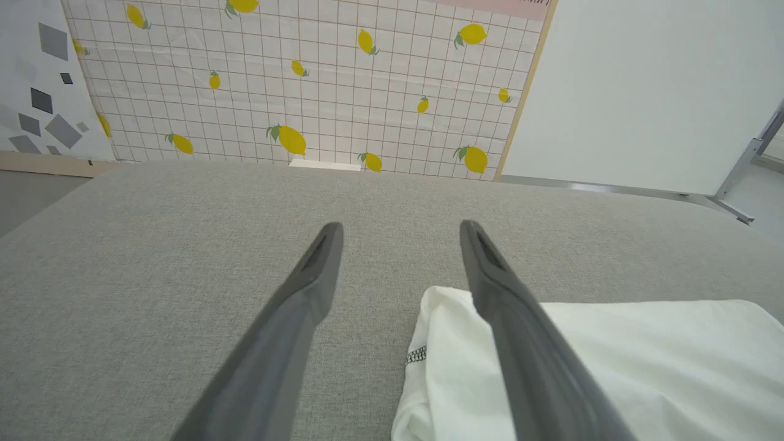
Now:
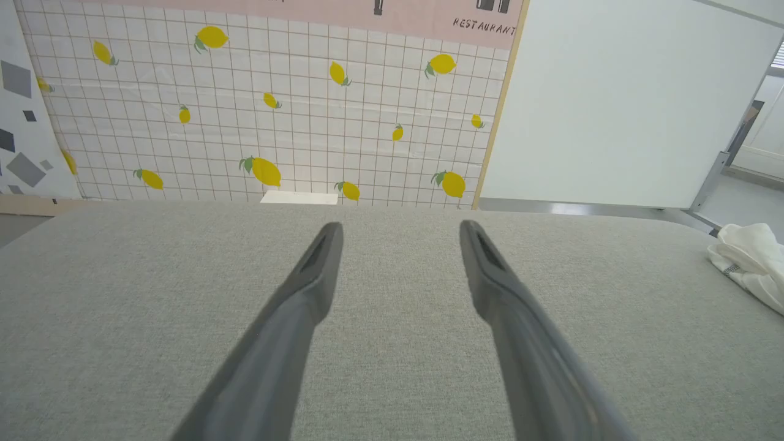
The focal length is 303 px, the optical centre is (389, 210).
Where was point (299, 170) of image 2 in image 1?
[324, 140]
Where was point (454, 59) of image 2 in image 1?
[485, 30]
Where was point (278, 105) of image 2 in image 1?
[305, 73]
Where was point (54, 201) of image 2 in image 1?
[89, 162]
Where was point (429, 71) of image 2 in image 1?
[458, 41]
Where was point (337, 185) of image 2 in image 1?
[360, 156]
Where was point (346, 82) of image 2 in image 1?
[374, 51]
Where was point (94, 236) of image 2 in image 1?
[147, 191]
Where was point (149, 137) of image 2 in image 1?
[180, 102]
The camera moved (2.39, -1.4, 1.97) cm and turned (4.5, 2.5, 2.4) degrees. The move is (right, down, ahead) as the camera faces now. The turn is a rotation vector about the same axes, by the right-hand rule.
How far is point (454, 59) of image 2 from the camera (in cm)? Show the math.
Same point in image 1: (485, 30)
Lens distortion: small
With the camera's turn undone = (485, 30) rotated by (-4.5, -2.5, -2.4) degrees = (460, 59)
Disparity in x = 460 - 454 = 6 px, too small to triangulate
Depth: about 82.4 cm
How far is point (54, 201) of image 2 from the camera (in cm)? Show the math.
Same point in image 1: (89, 162)
Lens distortion: too large to triangulate
Depth: about 92.3 cm
